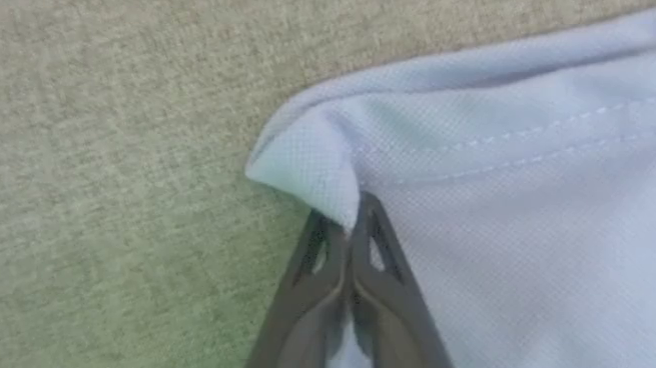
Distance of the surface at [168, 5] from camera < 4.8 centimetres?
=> no
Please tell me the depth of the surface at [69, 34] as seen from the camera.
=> That's 9.4 centimetres.
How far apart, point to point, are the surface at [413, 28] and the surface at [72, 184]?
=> Looks like 7.4 centimetres.
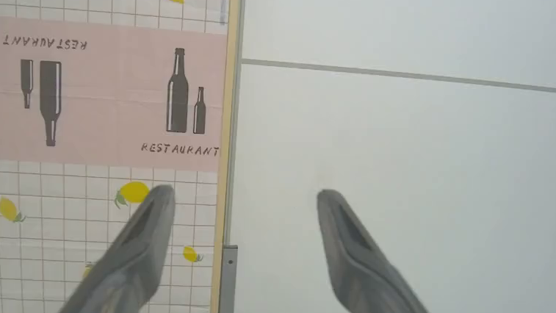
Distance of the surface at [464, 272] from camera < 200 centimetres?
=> yes
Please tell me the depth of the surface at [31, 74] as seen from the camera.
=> That's 66.2 centimetres.
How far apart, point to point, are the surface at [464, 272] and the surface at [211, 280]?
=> Looks like 72.8 centimetres.
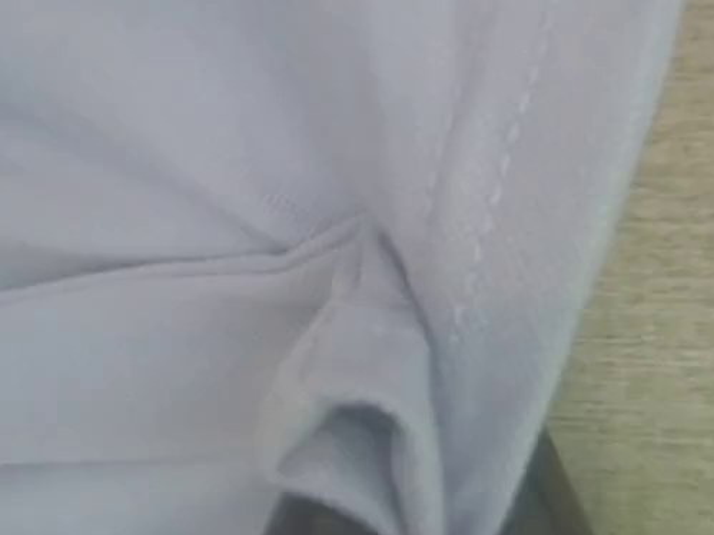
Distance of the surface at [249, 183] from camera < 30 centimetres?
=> yes
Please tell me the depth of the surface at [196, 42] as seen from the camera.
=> That's 10.6 centimetres.
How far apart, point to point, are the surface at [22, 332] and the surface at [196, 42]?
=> Looks like 5.6 centimetres.
